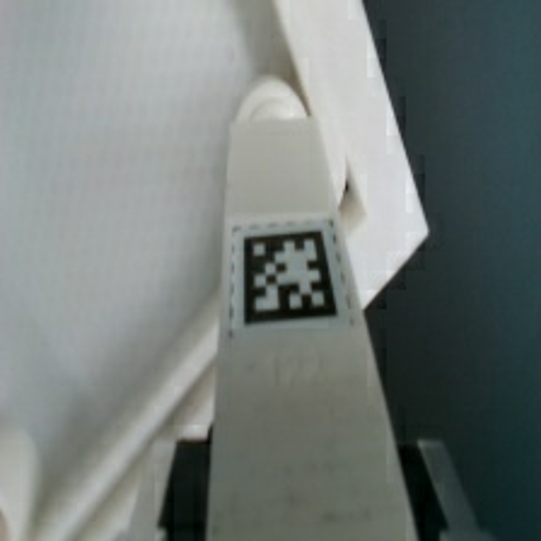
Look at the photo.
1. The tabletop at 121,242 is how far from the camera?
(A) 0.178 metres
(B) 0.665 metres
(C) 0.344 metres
(A)
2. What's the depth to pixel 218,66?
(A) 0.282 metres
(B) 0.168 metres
(B)
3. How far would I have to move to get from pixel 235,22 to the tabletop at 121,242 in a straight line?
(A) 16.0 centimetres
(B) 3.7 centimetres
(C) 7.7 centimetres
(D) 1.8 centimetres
(C)
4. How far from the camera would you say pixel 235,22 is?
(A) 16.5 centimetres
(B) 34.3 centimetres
(A)
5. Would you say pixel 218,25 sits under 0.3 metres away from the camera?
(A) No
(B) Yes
(B)
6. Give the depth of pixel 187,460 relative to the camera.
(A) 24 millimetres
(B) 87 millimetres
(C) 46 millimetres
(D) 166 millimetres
(B)
